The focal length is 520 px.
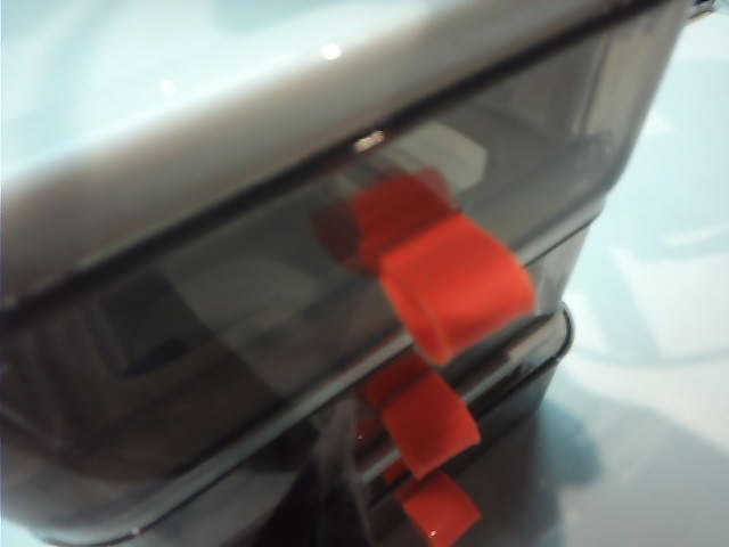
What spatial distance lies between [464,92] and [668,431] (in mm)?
166

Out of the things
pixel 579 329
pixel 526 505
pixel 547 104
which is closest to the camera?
pixel 547 104

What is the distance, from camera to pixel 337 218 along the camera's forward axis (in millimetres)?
64

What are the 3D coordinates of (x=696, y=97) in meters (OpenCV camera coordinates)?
(0.190, -0.104, 0.305)

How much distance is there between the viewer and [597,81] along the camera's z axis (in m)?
0.079

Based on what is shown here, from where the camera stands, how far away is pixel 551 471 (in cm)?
17.4

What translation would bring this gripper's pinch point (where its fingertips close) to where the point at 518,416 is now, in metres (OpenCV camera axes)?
(0.058, 0.010, 0.081)

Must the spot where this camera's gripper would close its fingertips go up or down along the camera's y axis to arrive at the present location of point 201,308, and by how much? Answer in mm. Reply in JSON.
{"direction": "up", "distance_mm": 34}

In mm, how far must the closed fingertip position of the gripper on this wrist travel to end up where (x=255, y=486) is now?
15

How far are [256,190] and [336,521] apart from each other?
0.053 m

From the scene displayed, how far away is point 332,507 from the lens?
8.2 centimetres

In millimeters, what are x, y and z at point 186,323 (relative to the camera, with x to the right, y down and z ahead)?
(-22, 6, 61)

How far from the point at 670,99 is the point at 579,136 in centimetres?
27.3

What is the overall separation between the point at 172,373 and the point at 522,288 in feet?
0.151

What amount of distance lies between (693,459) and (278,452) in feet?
0.490

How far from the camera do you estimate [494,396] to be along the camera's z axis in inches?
5.84

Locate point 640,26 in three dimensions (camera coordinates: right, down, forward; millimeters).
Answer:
(39, -37, 77)

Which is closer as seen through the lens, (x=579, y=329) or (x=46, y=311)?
(x=46, y=311)

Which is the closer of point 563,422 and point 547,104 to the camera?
point 547,104

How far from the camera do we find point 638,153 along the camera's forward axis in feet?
0.904

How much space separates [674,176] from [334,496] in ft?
0.829

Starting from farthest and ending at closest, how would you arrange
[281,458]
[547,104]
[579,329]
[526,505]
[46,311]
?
[579,329] → [526,505] → [281,458] → [547,104] → [46,311]

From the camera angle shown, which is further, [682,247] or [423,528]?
[682,247]

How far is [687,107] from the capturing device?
0.299m

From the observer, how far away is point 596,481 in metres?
0.171

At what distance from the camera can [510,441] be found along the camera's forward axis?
181 mm

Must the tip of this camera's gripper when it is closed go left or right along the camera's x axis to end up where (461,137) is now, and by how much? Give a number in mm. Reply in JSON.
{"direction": "right", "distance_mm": 21}
